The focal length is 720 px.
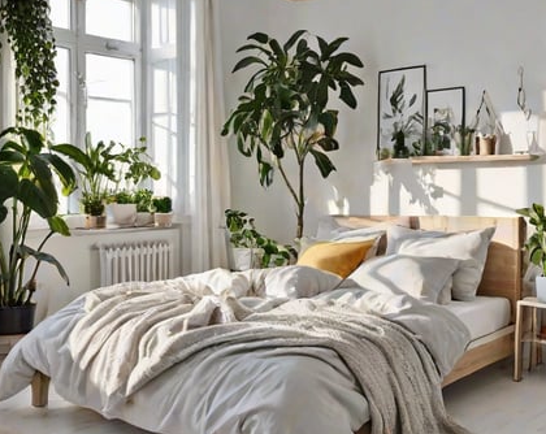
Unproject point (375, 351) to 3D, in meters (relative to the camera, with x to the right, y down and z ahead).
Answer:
(0.41, 0.55, 2.95)

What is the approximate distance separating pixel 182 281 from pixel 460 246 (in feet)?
5.53

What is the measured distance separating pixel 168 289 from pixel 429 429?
1.54 metres

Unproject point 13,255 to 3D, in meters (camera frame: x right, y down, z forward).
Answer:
(-1.58, 0.23, 4.39)

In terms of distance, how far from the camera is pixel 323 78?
509 centimetres

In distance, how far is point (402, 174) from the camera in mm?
5239

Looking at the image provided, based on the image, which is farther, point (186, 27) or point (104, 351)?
point (186, 27)

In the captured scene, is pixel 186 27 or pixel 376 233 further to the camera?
pixel 186 27

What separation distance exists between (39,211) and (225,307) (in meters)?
1.48

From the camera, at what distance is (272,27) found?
6.12 meters

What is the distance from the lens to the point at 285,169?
597cm

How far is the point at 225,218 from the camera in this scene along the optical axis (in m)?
5.70

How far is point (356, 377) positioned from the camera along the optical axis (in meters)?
2.79

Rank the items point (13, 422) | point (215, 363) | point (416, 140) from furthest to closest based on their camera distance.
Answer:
point (416, 140), point (13, 422), point (215, 363)

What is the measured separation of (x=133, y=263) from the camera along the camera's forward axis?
527 cm

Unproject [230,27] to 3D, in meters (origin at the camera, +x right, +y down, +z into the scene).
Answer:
(-0.35, -1.55, 5.92)

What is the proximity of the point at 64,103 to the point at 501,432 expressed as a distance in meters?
3.67

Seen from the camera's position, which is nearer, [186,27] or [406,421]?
[406,421]

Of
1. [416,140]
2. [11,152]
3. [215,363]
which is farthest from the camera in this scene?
[416,140]

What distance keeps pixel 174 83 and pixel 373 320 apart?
10.4 feet

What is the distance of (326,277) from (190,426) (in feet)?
4.57

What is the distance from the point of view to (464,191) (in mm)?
4934

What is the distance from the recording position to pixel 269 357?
277 cm
